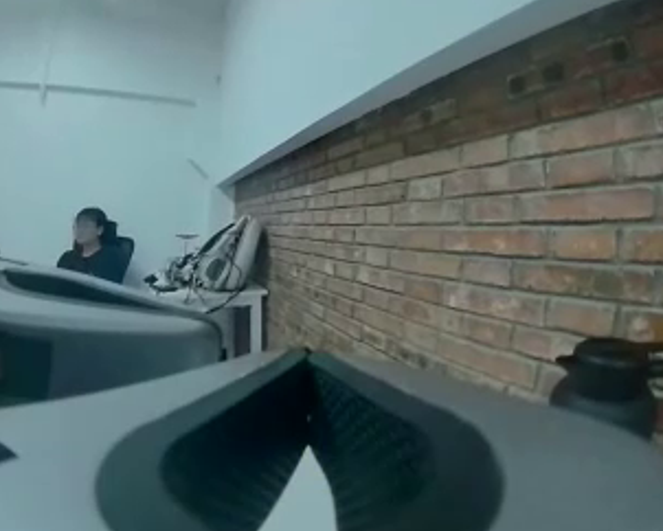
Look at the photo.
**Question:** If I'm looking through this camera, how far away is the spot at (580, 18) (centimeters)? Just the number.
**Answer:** 37.3

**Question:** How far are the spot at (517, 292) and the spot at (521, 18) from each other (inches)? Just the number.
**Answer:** 18.2

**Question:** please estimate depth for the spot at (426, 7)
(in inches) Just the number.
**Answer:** 19.3

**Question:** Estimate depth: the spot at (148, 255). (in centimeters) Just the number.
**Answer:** 232.4

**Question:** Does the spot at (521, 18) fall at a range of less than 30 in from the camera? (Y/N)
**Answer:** Y

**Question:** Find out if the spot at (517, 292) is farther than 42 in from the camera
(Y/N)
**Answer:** N

